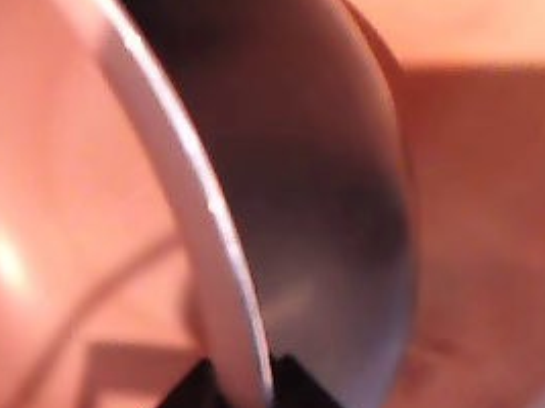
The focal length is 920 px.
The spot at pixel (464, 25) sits 11.3 in from the camera.
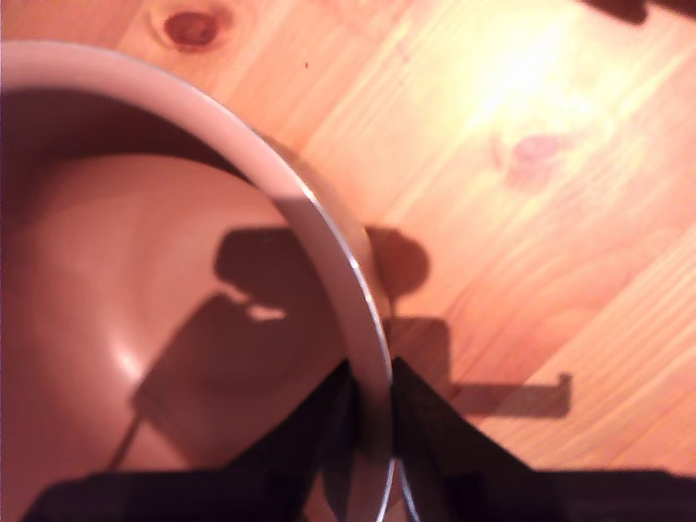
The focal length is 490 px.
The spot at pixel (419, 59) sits 8.0 in from the camera.
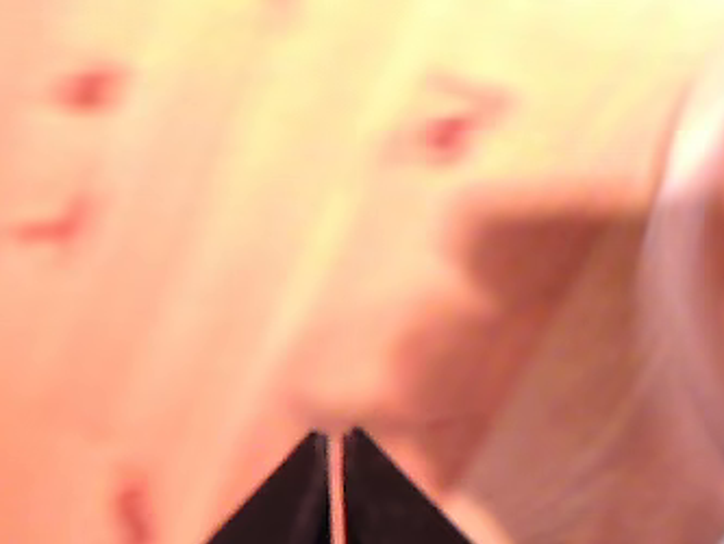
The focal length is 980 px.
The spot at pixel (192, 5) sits 13.7 in from the camera.
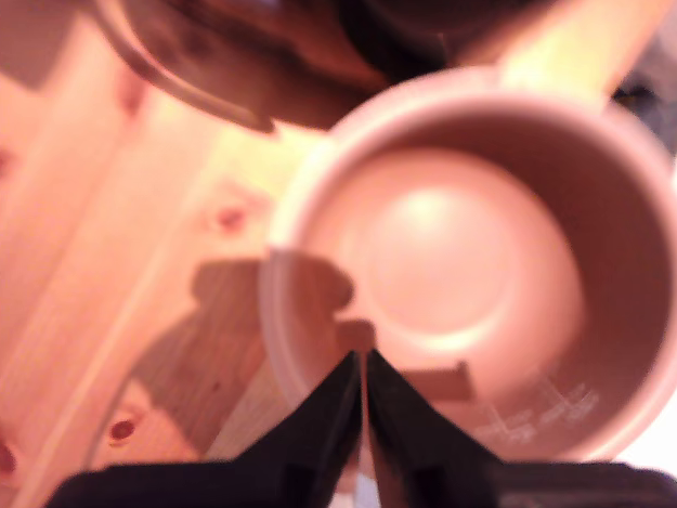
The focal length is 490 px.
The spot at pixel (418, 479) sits 2.8 in from the camera.
